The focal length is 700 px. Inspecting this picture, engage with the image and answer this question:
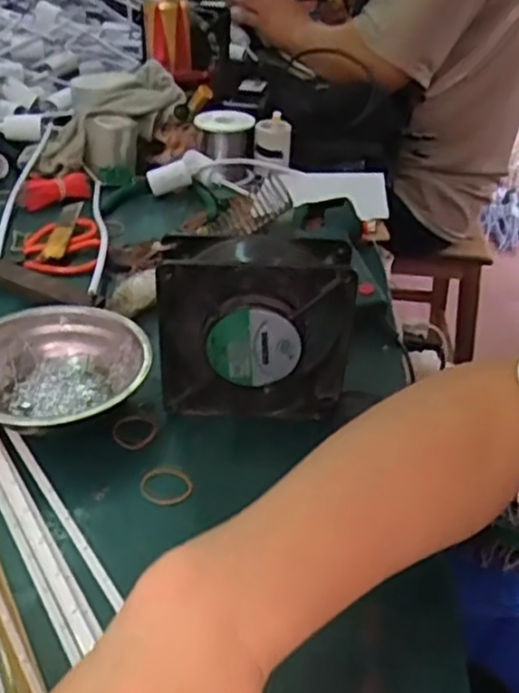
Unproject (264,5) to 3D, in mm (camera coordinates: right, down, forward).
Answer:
(7, -578, 1243)

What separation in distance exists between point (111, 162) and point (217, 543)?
0.61m

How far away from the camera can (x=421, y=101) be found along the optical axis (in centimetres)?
111.5

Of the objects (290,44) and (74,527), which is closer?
(74,527)

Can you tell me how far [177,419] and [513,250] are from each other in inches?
85.76

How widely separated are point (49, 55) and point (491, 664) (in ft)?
3.43

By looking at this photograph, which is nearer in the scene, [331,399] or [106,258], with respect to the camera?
[331,399]

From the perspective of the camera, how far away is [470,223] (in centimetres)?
129.1

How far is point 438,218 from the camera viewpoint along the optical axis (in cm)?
124.5

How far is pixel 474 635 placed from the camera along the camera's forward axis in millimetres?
934

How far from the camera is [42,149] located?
0.81 m

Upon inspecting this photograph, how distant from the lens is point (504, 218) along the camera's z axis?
7.859 feet

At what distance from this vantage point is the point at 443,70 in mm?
1078

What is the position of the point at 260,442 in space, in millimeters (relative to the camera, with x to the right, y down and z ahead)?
(1, 66, 475)

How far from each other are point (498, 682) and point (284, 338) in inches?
30.87

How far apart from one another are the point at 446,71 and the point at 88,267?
27.96 inches

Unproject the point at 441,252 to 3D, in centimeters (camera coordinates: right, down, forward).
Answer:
(32.7, -16.7, 128.6)

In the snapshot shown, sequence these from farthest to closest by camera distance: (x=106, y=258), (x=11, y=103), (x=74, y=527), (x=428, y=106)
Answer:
(x=428, y=106)
(x=11, y=103)
(x=106, y=258)
(x=74, y=527)

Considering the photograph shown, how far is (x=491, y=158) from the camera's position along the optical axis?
1.21 meters

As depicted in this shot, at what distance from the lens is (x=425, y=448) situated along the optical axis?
321 millimetres

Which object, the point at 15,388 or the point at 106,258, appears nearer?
the point at 15,388

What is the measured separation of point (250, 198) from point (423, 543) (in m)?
0.52

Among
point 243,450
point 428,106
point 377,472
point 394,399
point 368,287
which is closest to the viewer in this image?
point 377,472
